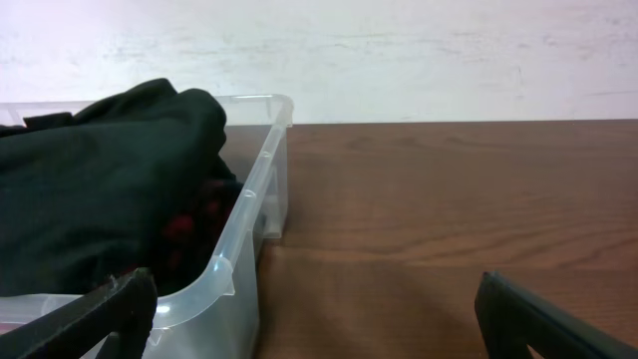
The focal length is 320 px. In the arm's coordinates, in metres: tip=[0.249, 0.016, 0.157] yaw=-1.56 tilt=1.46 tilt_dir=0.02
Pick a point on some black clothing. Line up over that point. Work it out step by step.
Black clothing: pixel (100, 208)
Going straight down, the gripper lands: below the picture
Offset right in the picture ≈ -0.123 m
Offset up in the picture ≈ 0.081 m
Picture right, in the arm's axes = (cos(yaw), sin(yaw)) = (cos(-1.56), sin(-1.56)) = (0.011, -1.000)
Picture up, in the arm's axes = (-sin(yaw), cos(yaw)) = (1.000, 0.011)
Move = offset right · picture right + offset up · picture up = -0.123 · (0.011, -1.000) + 0.081 · (1.000, 0.011) = (0.080, 0.124) m
New position = tip + move = (0.249, 0.016) + (0.080, 0.124) = (0.329, 0.140) m
Distance to move = √(0.080² + 0.124²) = 0.148 m
Lined up before the move (within 0.02 m)? 0.148 ≥ 0.02, so no
